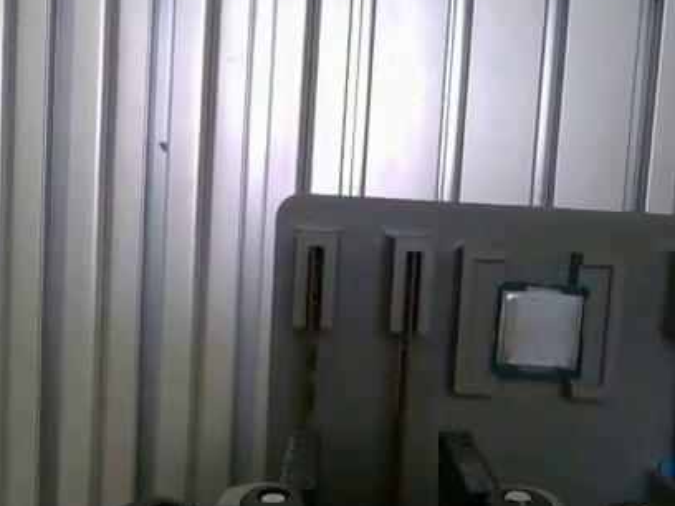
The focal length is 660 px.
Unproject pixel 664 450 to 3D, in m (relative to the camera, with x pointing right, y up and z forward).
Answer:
(0.136, -0.082, 0.269)

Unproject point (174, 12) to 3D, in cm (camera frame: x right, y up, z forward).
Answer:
(-6.5, 9.5, 26.1)

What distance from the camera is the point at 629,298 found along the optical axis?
0.868 ft

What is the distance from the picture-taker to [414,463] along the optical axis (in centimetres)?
26.4

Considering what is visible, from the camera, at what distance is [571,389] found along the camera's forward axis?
10.19 inches

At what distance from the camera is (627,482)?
26.9cm

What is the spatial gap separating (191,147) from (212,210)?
2.7 centimetres

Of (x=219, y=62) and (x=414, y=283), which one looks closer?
(x=414, y=283)

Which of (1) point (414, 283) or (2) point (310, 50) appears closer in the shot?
(1) point (414, 283)

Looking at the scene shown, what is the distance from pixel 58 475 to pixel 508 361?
0.191 m

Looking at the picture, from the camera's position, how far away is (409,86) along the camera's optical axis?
265 millimetres

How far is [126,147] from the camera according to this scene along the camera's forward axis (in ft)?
0.863

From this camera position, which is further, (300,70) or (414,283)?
(300,70)

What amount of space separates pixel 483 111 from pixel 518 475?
0.150 meters

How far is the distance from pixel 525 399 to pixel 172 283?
151 millimetres

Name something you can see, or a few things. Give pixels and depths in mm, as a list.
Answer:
- CPU (540, 328): 253 mm
- ram (394, 432): 263 mm
- grey holder (632, 242): 264 mm

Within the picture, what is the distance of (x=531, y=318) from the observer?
25.2cm

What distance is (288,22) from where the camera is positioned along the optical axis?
26.2 cm
